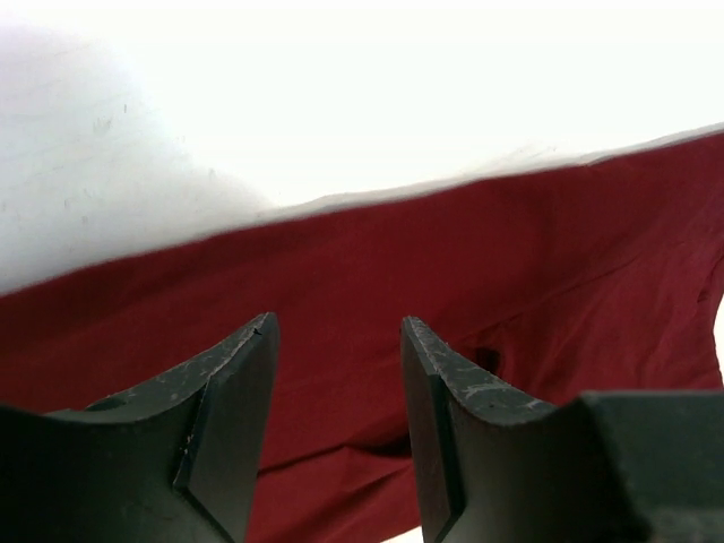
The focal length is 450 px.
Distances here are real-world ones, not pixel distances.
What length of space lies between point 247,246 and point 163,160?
1.87 inches

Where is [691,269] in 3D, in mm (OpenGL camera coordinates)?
(256, 4, -332)

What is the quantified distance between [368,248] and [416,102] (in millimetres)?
71

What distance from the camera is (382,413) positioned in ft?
0.869

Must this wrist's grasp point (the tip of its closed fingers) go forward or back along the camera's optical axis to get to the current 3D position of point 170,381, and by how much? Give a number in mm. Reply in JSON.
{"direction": "back", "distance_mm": 61}

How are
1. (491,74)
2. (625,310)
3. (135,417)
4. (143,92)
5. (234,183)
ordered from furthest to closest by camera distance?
1. (625,310)
2. (491,74)
3. (234,183)
4. (143,92)
5. (135,417)

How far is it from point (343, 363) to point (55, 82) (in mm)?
172

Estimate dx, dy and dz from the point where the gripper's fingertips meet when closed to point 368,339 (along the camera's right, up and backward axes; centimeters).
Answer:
(1.3, -1.7, -8.7)

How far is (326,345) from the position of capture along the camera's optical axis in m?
0.228

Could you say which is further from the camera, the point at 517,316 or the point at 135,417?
the point at 517,316

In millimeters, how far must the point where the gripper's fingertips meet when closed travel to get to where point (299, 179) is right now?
77

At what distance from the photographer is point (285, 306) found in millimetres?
210

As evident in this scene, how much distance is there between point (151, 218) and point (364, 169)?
9.5 cm

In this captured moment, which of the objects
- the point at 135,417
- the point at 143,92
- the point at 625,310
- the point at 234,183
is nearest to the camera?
the point at 135,417

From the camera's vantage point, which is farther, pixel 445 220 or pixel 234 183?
pixel 445 220

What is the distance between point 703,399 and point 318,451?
24.7 cm

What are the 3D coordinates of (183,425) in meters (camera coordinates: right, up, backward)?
(-0.027, -0.024, -0.071)

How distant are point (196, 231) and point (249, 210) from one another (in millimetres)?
24

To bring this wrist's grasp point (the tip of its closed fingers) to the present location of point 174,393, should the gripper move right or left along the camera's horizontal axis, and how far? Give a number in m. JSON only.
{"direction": "left", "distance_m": 0.028}

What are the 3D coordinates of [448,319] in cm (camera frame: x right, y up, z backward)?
(5.3, -2.5, -25.0)

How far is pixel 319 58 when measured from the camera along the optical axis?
0.589 feet

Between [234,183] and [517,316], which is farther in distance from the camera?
[517,316]

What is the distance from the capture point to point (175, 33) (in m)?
0.158

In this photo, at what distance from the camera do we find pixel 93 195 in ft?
0.549

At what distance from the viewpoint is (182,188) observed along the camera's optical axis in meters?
0.179

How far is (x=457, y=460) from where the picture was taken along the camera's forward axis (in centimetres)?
6.8

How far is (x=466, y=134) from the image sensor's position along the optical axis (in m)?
0.219
